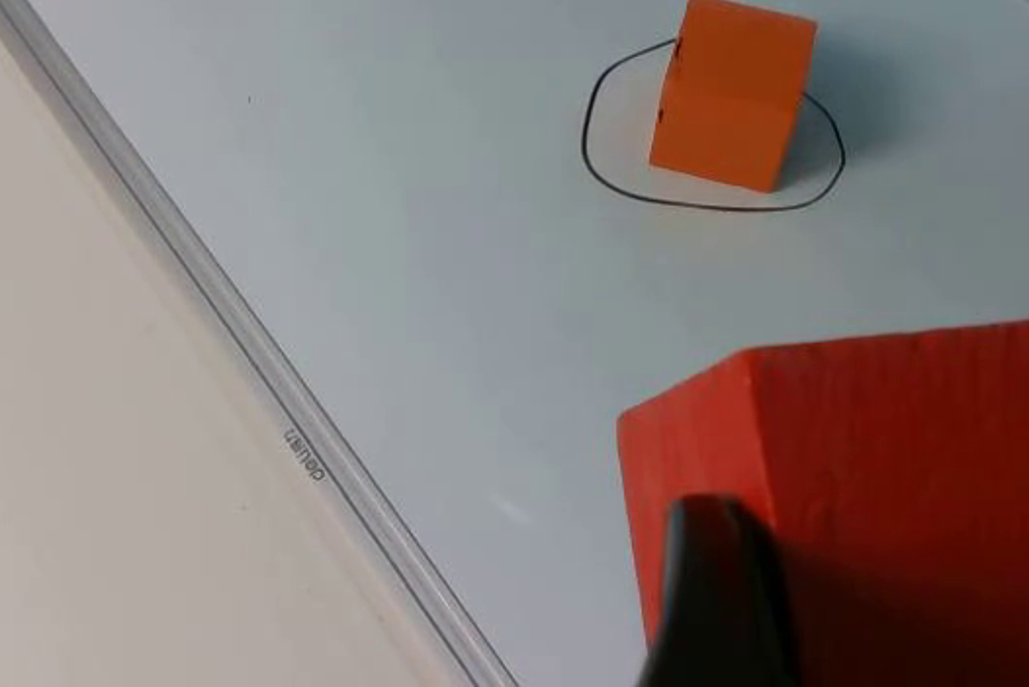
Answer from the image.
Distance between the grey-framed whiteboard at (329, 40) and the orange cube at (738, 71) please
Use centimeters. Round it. 18
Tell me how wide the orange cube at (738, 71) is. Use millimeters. 50
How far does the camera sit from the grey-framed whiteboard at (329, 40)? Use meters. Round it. 0.51
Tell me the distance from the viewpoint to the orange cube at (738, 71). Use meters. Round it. 0.44
